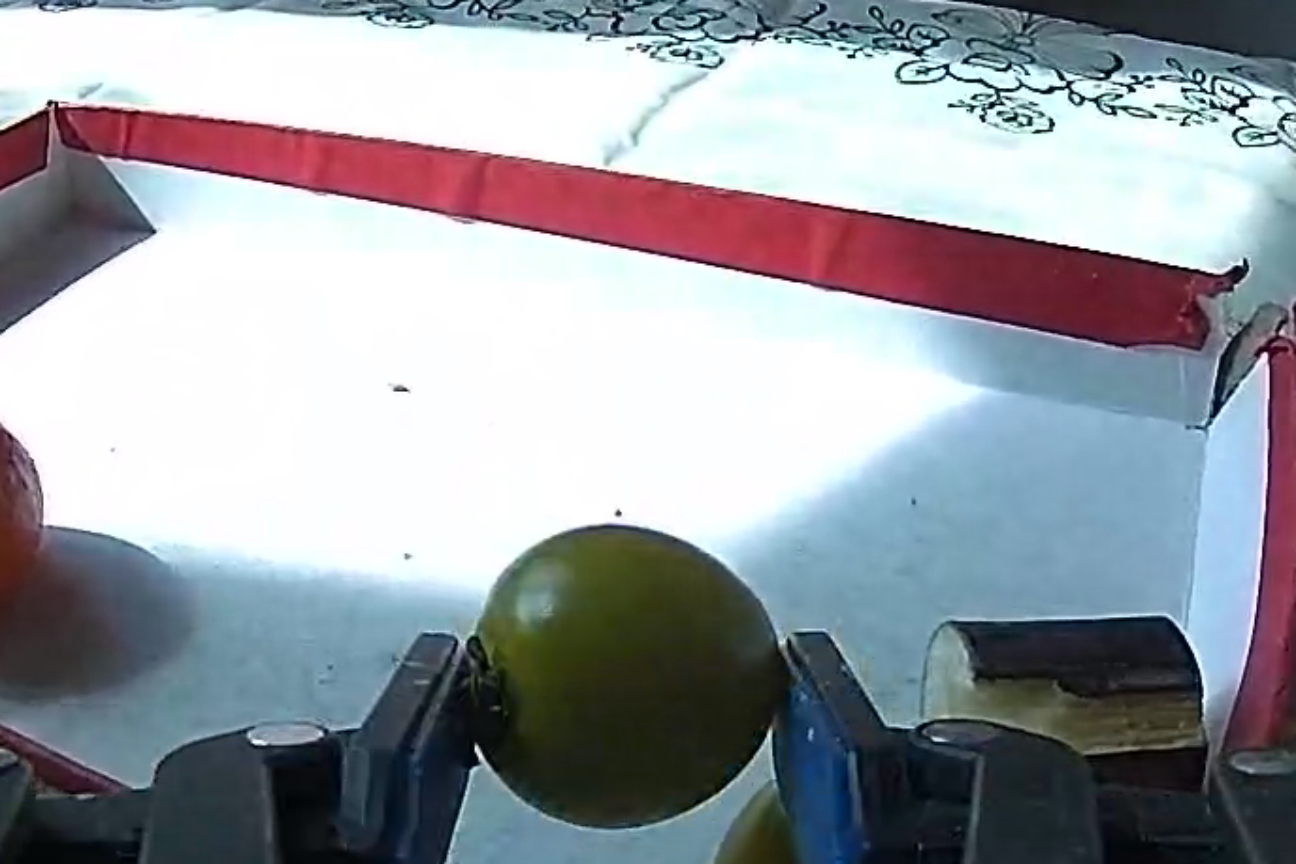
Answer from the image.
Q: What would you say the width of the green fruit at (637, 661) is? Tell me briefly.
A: That'd be about 0.026 metres.
